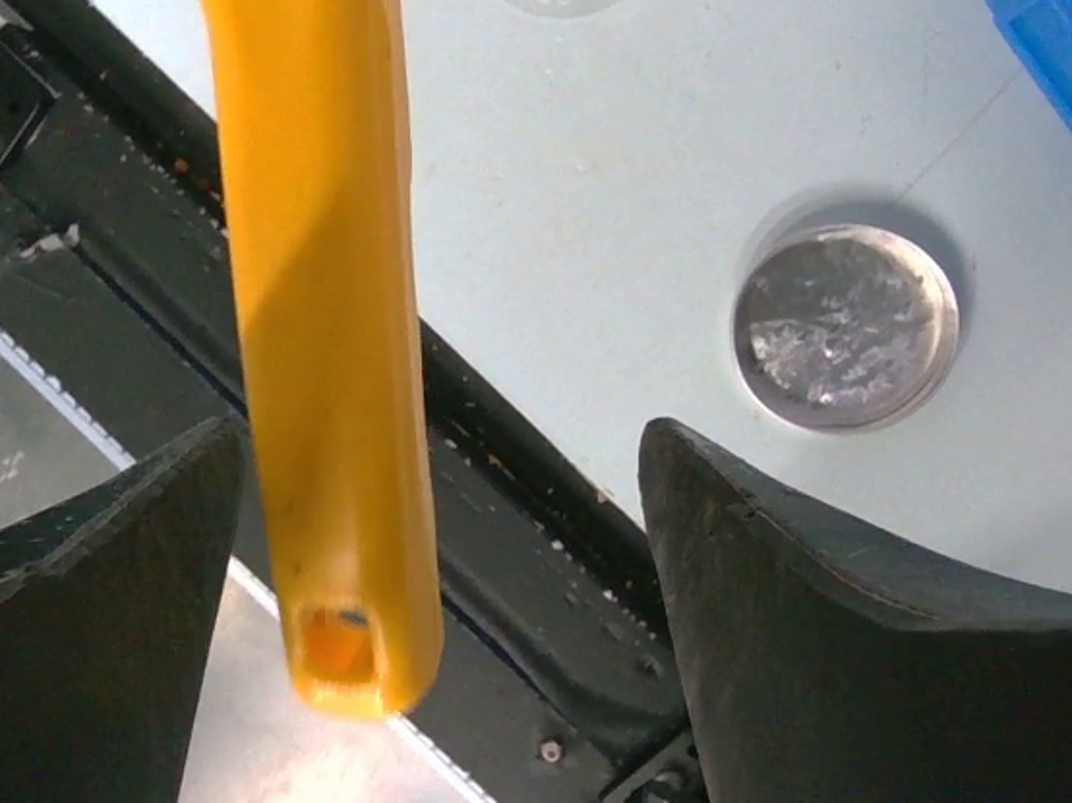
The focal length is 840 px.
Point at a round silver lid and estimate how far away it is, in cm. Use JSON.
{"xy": [848, 326], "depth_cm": 34.2}
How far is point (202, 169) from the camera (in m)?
0.40
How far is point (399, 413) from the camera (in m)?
0.12
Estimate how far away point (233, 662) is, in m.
0.42
